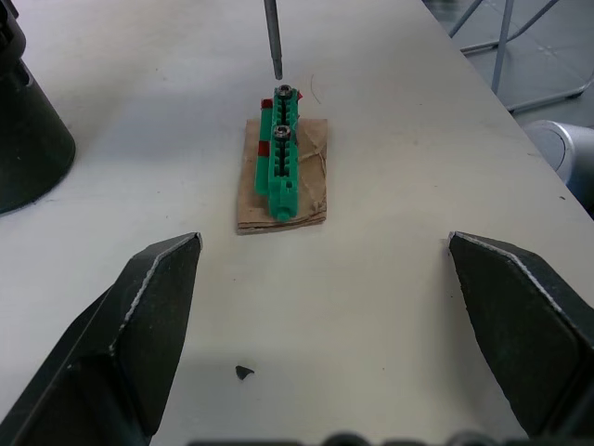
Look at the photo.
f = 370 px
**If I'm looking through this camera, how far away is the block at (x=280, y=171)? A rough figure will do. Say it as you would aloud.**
eleven centimetres

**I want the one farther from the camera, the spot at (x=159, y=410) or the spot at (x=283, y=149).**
the spot at (x=283, y=149)

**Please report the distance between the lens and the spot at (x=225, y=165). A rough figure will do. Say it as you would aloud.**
thirteen centimetres

